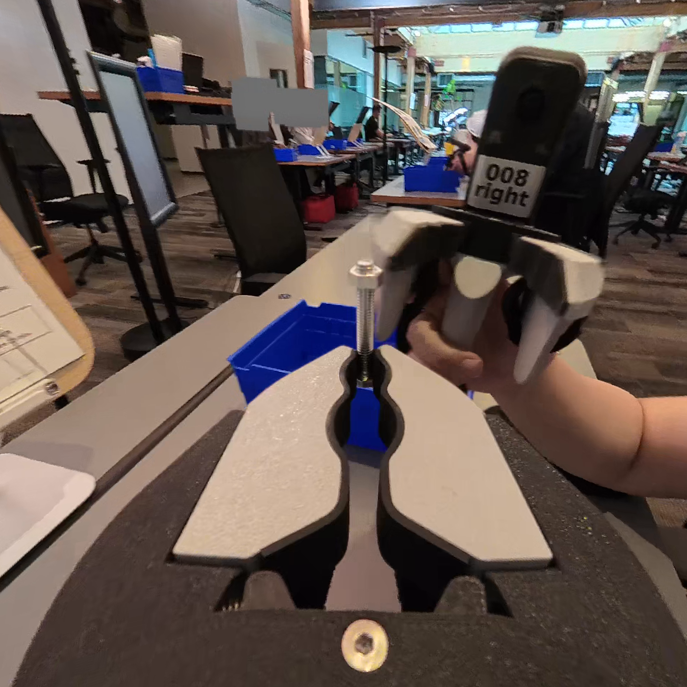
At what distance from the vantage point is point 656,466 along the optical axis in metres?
0.355

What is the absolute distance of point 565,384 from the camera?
350 millimetres

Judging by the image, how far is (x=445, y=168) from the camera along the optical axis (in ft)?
6.646

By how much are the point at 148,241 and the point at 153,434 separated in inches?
26.23

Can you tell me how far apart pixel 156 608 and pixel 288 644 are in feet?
0.072

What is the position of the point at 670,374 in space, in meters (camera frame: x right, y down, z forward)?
(1.687, 0.166, 1.865)

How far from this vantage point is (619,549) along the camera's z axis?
0.060m

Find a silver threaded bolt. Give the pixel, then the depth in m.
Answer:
[365,318], 0.123 m

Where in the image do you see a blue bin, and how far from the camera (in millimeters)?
(297, 352), 647 millimeters

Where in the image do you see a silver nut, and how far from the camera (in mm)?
(365, 274), 118 mm

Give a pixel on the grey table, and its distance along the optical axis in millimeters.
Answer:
(148, 397), 587 millimeters

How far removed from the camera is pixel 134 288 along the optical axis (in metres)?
3.024

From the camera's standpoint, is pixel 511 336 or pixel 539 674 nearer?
pixel 539 674

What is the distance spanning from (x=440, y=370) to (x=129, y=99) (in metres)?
1.027

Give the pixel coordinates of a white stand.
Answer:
(34, 492)

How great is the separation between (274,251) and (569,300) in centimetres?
154.1

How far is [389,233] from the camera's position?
5.60 inches

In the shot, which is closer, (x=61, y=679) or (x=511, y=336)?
(x=61, y=679)

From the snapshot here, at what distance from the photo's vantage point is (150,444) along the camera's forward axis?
0.498 m

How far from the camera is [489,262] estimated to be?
213 millimetres

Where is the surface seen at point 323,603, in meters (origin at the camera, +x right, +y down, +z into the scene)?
(-0.015, 0.208, 0.294)
